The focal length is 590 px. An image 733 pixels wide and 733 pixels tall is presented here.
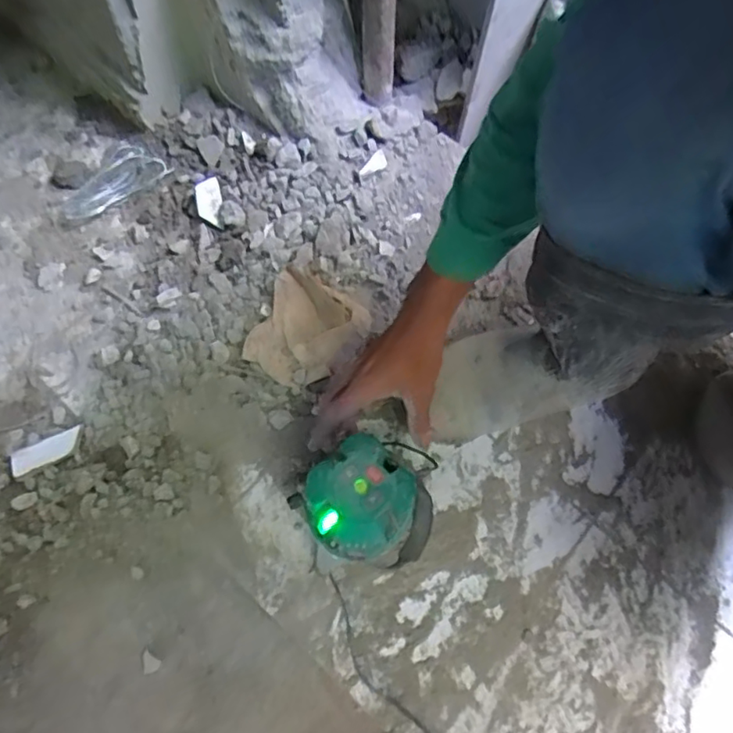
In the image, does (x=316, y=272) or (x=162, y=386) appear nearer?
(x=162, y=386)

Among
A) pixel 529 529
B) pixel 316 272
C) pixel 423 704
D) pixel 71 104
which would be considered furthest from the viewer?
pixel 71 104

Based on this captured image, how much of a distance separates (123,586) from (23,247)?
466 mm

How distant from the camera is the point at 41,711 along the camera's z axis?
56.3cm

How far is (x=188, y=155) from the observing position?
0.817 metres

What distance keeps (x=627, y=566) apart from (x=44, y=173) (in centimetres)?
88.9

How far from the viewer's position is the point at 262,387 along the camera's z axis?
673mm

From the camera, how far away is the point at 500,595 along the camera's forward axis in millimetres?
607

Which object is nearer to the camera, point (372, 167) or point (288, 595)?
point (288, 595)

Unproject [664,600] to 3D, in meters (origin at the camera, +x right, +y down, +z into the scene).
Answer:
(0.314, 0.247, 0.620)

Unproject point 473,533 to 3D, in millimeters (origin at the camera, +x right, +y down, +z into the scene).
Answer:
(116, 179, 632)

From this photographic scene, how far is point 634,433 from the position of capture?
2.259ft

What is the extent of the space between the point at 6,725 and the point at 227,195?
0.620 m

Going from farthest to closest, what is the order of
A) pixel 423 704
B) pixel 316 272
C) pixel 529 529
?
pixel 316 272 > pixel 529 529 > pixel 423 704

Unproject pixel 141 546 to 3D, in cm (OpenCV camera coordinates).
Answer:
(-23.2, 18.6, 60.6)

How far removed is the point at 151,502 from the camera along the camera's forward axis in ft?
2.021

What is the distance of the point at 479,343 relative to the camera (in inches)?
25.84

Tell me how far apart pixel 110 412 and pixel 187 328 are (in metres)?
0.128

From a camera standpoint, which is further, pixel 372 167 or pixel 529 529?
pixel 372 167

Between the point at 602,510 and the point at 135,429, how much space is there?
528 millimetres

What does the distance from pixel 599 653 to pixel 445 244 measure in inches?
17.26

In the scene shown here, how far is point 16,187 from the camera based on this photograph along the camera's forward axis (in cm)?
80.5

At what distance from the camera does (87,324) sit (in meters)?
0.726
